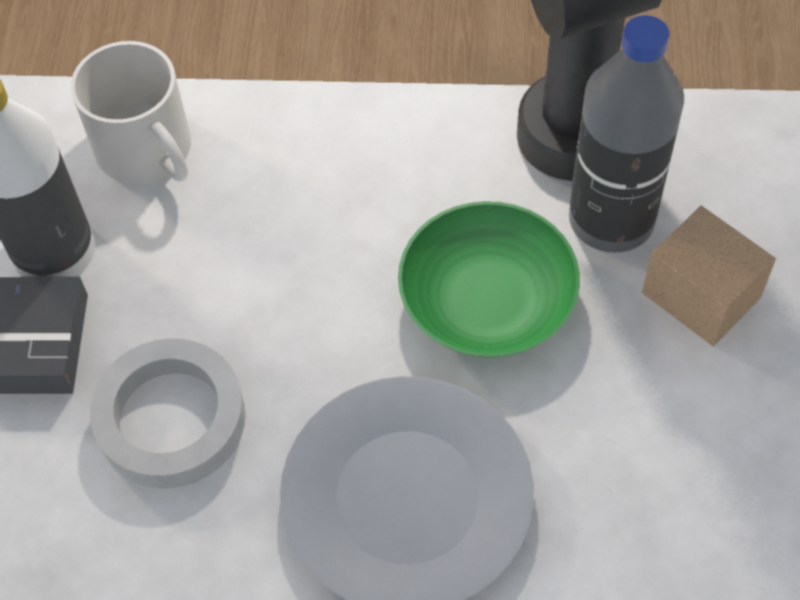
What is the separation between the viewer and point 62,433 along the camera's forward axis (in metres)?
1.016

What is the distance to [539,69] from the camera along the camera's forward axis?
2104 millimetres

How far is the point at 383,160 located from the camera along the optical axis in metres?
1.133

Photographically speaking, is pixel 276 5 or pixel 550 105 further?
pixel 276 5

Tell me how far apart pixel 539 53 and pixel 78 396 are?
126.3cm

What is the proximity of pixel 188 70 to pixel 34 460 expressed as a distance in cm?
121.3

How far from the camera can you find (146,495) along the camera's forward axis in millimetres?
989

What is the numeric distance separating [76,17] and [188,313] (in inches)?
49.54

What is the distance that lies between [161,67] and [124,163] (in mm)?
83

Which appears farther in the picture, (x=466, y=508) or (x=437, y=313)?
(x=437, y=313)

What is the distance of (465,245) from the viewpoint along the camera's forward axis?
1.079m

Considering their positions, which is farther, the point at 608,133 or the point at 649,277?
the point at 649,277

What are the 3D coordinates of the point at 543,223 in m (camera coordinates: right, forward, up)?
(0.110, 1.061, 0.059)

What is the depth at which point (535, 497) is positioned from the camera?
980 mm

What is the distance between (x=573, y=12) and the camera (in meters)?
0.947

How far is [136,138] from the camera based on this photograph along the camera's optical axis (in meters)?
1.077

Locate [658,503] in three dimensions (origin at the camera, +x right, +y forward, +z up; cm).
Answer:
(18.3, 97.5, -14.4)
